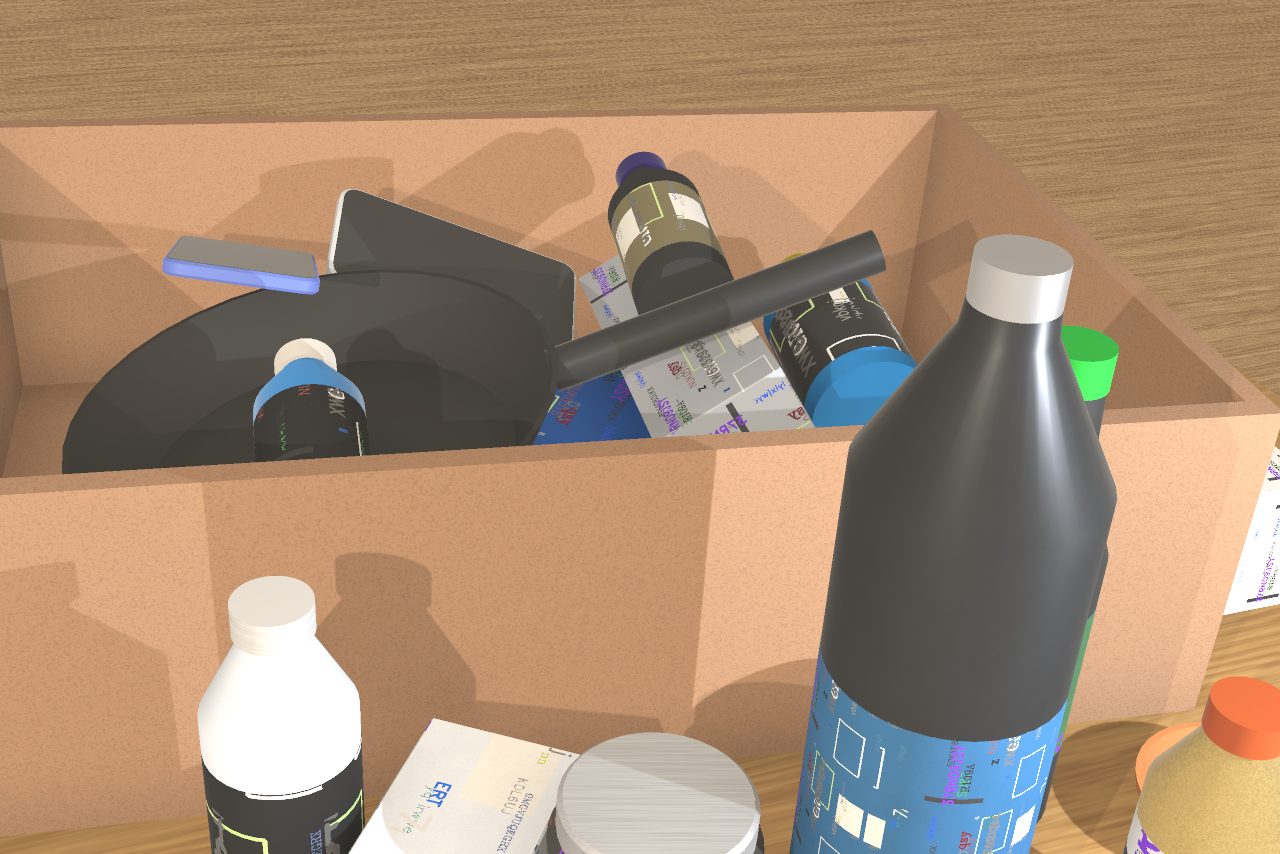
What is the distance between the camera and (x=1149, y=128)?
150.65 inches

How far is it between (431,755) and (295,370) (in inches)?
8.19

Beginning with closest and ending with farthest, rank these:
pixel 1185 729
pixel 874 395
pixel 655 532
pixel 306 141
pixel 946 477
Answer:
pixel 946 477
pixel 655 532
pixel 1185 729
pixel 874 395
pixel 306 141

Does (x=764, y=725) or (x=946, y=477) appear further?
(x=764, y=725)

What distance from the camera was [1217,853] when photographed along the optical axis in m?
0.570

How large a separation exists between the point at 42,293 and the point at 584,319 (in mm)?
334

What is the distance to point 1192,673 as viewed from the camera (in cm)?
77.9

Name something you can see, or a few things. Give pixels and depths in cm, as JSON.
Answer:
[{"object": "phone", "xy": [242, 265], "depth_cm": 79.5}]

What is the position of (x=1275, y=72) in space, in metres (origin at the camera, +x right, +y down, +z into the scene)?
(1.695, -0.945, 4.274)

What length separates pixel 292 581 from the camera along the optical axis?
576 mm

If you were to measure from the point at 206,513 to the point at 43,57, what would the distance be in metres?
3.542

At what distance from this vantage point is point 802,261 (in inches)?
30.86

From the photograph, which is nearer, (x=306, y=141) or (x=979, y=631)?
(x=979, y=631)

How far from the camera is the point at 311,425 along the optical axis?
716mm

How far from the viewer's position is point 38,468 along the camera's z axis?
0.912m

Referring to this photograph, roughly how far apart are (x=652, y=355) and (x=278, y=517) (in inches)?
9.15

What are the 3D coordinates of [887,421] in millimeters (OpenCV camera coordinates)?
(80, -2, 515)

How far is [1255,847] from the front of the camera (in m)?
0.567
